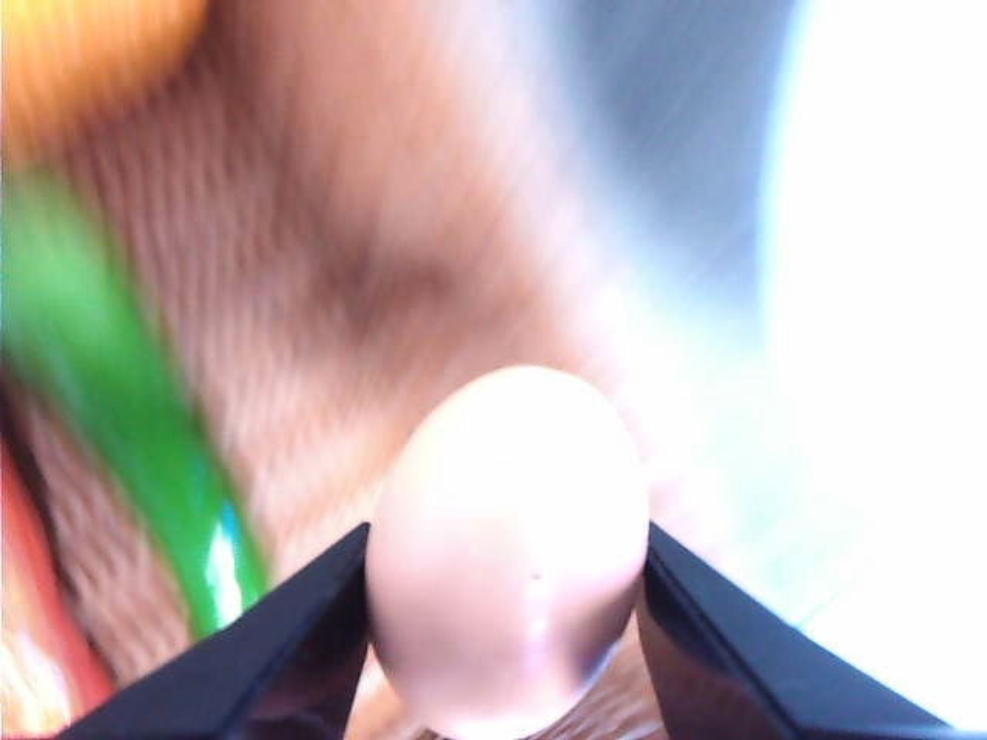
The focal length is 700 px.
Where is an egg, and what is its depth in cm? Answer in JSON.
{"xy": [505, 548], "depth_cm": 8.9}
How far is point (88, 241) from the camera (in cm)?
16.3
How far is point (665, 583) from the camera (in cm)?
10.1
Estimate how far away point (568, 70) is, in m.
0.24
